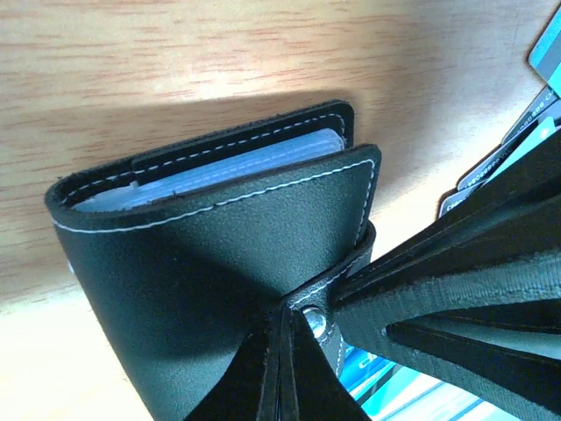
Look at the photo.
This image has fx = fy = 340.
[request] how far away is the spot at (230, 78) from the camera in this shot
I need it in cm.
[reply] Around 7.6 cm.
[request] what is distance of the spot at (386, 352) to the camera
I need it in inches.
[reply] Around 3.8 in.
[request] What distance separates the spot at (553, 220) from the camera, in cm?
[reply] Around 6.4 cm.
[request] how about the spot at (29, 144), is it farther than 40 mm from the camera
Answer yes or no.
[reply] Yes.
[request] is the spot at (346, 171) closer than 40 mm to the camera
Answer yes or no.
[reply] No.
